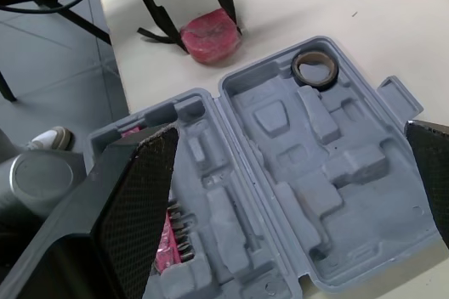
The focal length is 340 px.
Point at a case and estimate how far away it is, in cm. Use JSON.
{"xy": [298, 182], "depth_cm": 26.7}
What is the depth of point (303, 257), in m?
0.226
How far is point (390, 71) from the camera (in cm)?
32.7
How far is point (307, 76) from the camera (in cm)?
31.9
